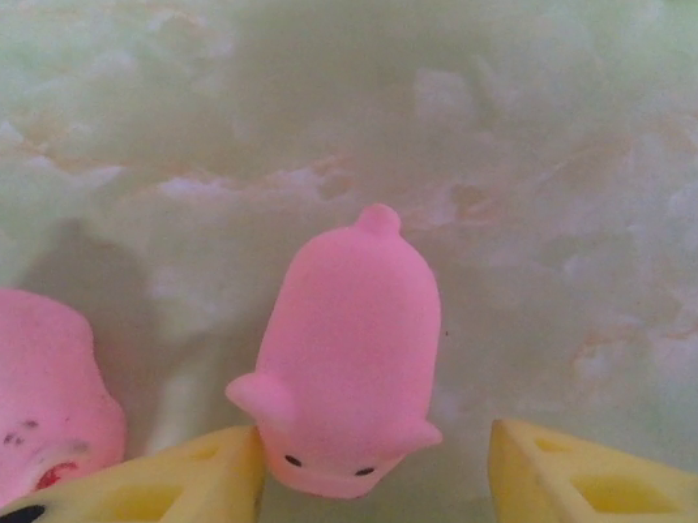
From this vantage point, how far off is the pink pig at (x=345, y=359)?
0.08 m, roughly.

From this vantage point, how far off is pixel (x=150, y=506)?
0.07 m, roughly.

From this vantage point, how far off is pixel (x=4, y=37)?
0.12 m, roughly.

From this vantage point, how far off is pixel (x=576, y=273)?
0.11 m, roughly.

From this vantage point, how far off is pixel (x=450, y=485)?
0.10 m, roughly.

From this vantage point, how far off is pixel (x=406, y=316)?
0.08 m, roughly.

